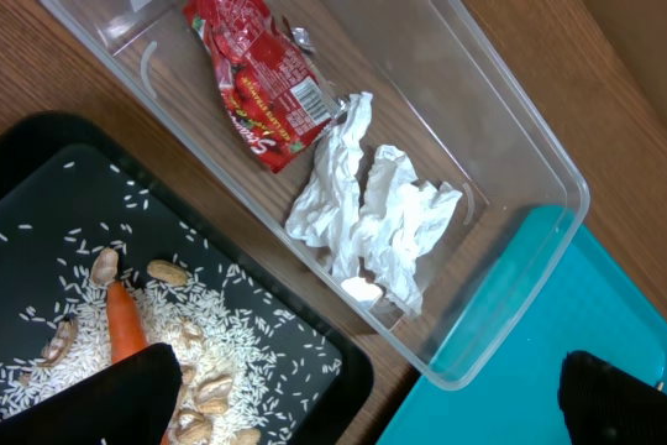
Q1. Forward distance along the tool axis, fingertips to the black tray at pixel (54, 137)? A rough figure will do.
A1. 18 centimeters

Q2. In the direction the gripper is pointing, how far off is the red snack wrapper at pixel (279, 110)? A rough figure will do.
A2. 21 centimeters

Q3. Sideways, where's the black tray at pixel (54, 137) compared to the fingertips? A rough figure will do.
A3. left: 20 centimeters

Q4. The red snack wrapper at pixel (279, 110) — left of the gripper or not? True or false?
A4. true

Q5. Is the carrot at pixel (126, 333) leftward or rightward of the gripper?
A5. left

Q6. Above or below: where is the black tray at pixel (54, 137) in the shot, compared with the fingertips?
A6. above

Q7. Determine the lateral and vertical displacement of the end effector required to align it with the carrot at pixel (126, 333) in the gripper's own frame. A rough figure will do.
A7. left: 15 centimeters; down: 10 centimeters

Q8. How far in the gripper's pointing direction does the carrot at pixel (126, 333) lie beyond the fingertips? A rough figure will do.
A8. 12 centimeters

